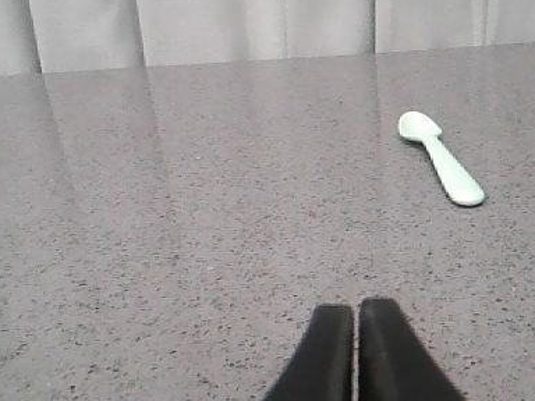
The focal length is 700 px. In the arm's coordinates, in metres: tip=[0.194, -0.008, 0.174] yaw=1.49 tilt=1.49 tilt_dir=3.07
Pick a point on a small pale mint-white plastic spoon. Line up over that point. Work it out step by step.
Small pale mint-white plastic spoon: pixel (417, 127)
Where the gripper would land: below the picture
Offset right in the picture ≈ 0.059 m
Offset up in the picture ≈ 0.415 m
Picture right, in the arm's axes = (cos(yaw), sin(yaw)) = (cos(1.49), sin(1.49)) = (0.081, 0.997)
Picture up, in the arm's axes = (-sin(yaw), cos(yaw)) = (-0.997, 0.081)
Move = offset right × picture right + offset up × picture up = 0.059 × (0.081, 0.997) + 0.415 × (-0.997, 0.081) = (-0.409, 0.092) m
Target = tip + move = (0.194, -0.008) + (-0.409, 0.092) = (-0.215, 0.084) m
Length of the move = √((-0.409)² + 0.092²) = 0.419 m
Lined up already (within 0.02 m)? 0.419 ≥ 0.02, so no
